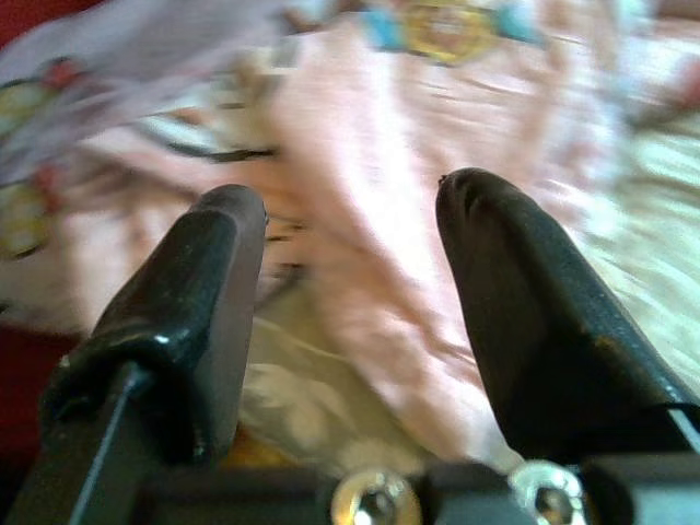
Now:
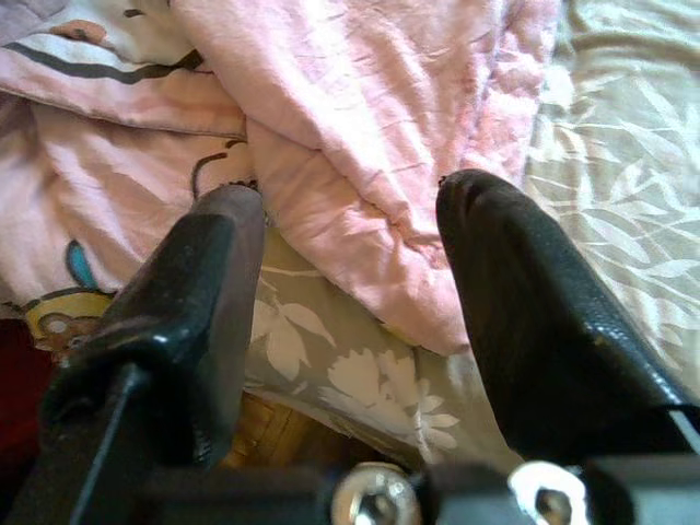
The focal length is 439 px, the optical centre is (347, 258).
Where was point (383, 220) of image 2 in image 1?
[414, 326]
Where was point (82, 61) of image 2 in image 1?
[184, 142]
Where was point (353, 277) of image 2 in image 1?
[378, 372]
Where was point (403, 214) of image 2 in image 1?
[435, 325]
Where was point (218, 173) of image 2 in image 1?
[276, 253]
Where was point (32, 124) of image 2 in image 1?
[130, 190]
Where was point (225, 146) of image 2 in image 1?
[287, 230]
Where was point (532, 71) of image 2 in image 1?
[579, 203]
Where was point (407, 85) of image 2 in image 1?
hidden
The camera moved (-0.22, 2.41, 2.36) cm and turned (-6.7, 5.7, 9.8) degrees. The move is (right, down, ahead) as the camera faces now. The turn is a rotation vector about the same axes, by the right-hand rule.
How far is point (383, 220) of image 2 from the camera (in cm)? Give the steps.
Match in image 1: (414, 326)
Lens distortion: small
Corrected for the turn = (414, 326) rotated by (6.7, -5.7, -9.8) degrees = (376, 265)
Disparity in y = 265 - 220 = 45 px
Pixels from centre = 265 - 258 = 7 px
Depth = (focal length · move down - pixels from centre · move ahead) / disparity = (439 · 2.41 - 7 · 2.36) / 45 = (1057.99 - 16.52) / 45 = 1041.47 / 45 = 23.1 cm
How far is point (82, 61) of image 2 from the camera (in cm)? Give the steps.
Match in image 1: (184, 142)
Lens distortion: small
Corrected for the turn = (184, 142) rotated by (6.7, -5.7, -9.8) degrees = (101, 115)
Disparity in y = 115 - 61 = 54 px
Pixels from centre = 115 - 258 = -143 px
Depth = (focal length · move down - pixels from centre · move ahead) / disparity = (439 · 2.41 - (-143) · 2.36) / 54 = (1057.99 - (-337.48)) / 54 = 1395.47 / 54 = 25.8 cm
